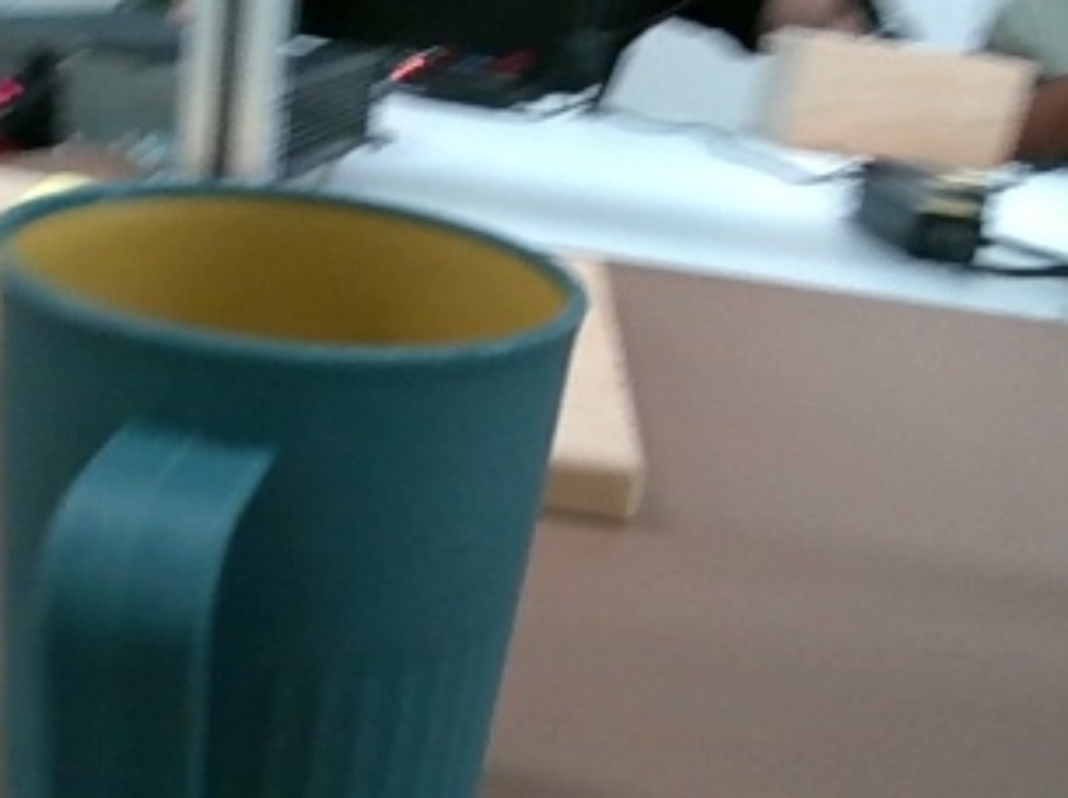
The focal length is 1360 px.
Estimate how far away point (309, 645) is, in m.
0.160
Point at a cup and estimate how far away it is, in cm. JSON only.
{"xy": [281, 400], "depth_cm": 14.6}
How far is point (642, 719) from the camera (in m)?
0.266
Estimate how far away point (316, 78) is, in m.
0.813
